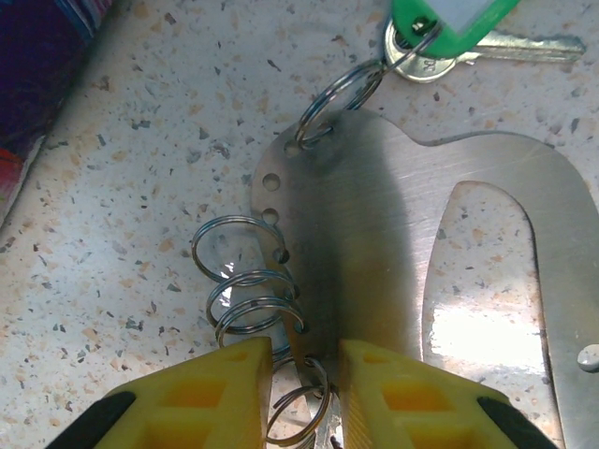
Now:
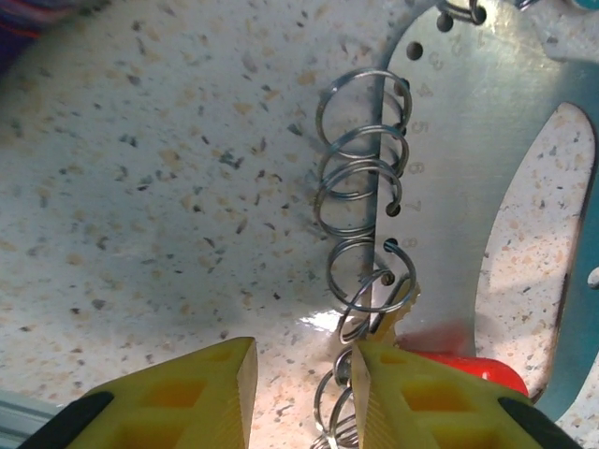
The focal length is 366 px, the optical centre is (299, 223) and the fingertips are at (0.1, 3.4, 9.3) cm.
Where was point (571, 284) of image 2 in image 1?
[554, 368]
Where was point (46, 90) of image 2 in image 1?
out of view
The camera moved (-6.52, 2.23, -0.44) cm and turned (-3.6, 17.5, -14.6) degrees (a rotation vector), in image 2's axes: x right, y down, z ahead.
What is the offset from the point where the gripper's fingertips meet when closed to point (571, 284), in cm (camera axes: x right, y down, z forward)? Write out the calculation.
In image 1: (554, 368)
Lens distortion: small
With the camera's turn undone = (554, 368) rotated by (3.6, -17.5, 14.6) degrees = (377, 363)
Parallax in x = 377 - 571 = -194 px
Pixels from centre = 377 - 299 = 78 px
Depth = (focal length · move right - pixels from centre · move ahead) / parallax = (366 · (-6.52) - 78 · (-0.44)) / (-194) = (-2386.32 - (-34.32)) / (-194) = -2352 / (-194) = 12.1 cm
Right of the camera = (x - centre x) · depth / focal length = (571 - 299) · 12.1 / 366 = 9.0 cm
Down from the camera = (y - centre y) · depth / focal length = (284 - 223) · 12.1 / 366 = 2.0 cm
From the fingertips = (right, down, depth) - fingertips = (9.0, 2.0, 12.1) - (0.1, 3.4, 9.3) = (8.9, -1.4, 2.8) cm
Between the fingers? no
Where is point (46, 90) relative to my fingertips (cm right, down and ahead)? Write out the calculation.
In image 1: out of view, so can't triangulate
Depth by eye ≈ 8.2 cm
Right of the camera = (x - centre x) · depth / focal length = (46 - 299) · 8.2 / 366 = -5.7 cm
Down from the camera = (y - centre y) · depth / focal length = (90 - 223) · 8.2 / 366 = -3.0 cm
From the fingertips = (right, down, depth) - fingertips = (-5.7, -3.0, 8.2) - (0.1, 3.4, 9.3) = (-5.8, -6.4, -1.1) cm
Between the fingers? no
